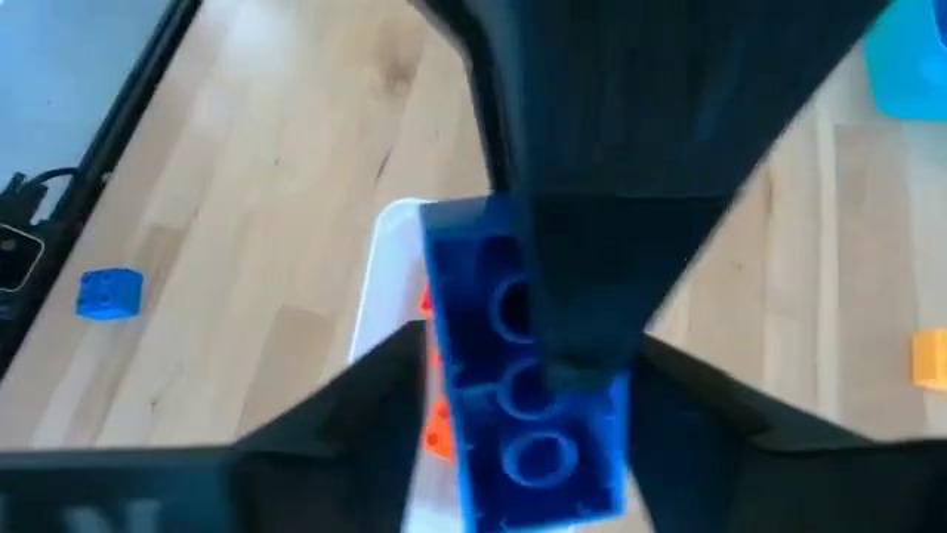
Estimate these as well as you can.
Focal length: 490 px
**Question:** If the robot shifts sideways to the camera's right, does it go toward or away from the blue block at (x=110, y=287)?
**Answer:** away from

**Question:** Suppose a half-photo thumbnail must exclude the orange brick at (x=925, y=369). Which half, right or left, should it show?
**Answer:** left

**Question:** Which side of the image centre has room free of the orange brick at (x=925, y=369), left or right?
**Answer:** left

